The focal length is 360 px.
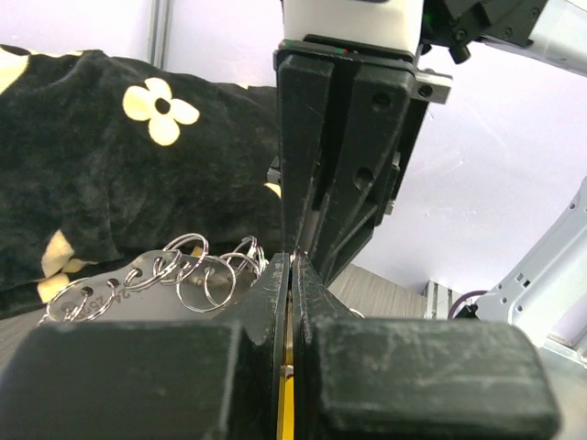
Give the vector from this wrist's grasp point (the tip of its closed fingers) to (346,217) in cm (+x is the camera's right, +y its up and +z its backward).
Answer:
(2.6, 1.9, -1.4)

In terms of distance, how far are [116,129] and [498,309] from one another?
0.491 meters

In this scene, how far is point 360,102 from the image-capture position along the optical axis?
0.144 meters

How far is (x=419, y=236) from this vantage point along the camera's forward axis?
736mm

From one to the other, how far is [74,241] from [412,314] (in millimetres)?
536

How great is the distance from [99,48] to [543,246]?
30.80 inches

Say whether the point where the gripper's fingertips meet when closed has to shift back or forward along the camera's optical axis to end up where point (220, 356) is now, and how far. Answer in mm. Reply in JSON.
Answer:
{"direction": "back", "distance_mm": 116}

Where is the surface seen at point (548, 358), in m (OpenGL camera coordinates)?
(0.452, -0.244, -0.632)

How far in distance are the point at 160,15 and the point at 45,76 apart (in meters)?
0.413

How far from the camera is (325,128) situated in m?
0.161

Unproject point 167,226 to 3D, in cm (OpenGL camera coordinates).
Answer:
(-18.1, -0.8, -51.6)

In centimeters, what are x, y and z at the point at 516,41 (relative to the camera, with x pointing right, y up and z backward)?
(13.7, 11.1, -21.9)

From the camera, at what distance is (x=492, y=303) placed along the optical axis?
1.293 ft

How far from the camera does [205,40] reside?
74.7 centimetres

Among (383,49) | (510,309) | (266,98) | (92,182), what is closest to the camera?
(383,49)

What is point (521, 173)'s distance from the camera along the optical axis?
0.631m

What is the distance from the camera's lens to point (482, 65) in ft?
1.938

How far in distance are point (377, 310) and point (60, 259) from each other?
0.480m

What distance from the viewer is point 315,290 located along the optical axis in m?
0.104

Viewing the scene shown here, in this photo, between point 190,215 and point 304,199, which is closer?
point 304,199

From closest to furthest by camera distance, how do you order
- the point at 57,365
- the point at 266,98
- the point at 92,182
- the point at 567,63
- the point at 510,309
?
the point at 57,365 → the point at 567,63 → the point at 510,309 → the point at 92,182 → the point at 266,98

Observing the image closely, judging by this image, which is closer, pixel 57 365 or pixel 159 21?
pixel 57 365

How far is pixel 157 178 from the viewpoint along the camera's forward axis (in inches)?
18.69

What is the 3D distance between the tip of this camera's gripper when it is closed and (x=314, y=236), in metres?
0.028

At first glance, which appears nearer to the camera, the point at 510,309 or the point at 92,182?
the point at 510,309

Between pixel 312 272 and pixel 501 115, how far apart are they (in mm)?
631

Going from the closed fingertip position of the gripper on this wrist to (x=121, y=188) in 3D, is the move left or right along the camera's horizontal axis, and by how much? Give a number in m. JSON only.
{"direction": "left", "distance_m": 0.213}
